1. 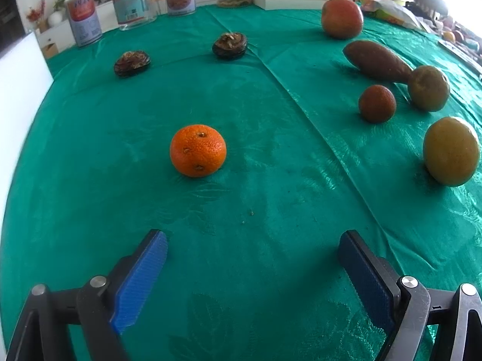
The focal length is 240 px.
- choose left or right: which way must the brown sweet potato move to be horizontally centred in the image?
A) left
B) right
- A) left
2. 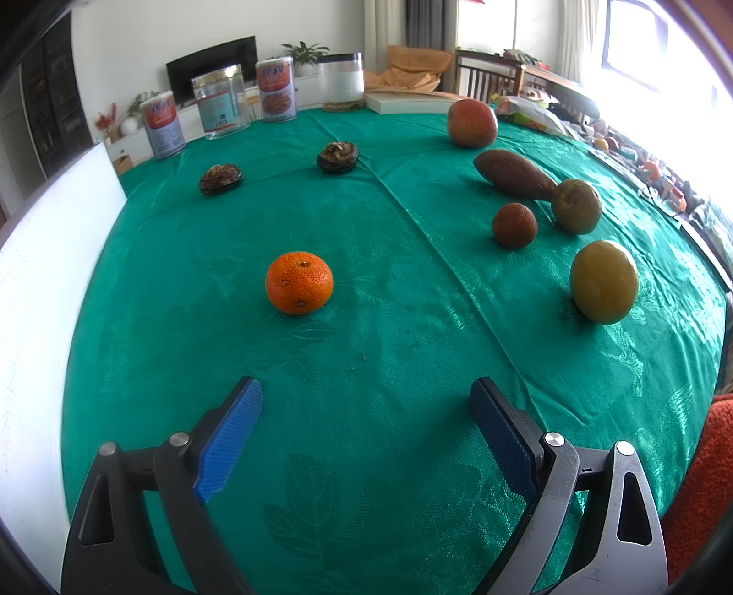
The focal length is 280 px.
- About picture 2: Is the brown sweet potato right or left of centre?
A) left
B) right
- B) right
